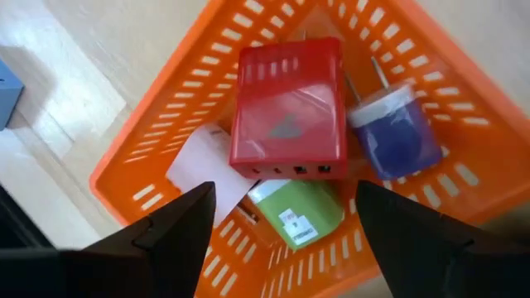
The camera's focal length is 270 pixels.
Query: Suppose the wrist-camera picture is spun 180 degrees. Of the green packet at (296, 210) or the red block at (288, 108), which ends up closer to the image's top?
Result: The green packet
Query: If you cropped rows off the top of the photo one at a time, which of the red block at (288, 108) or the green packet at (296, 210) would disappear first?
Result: The red block
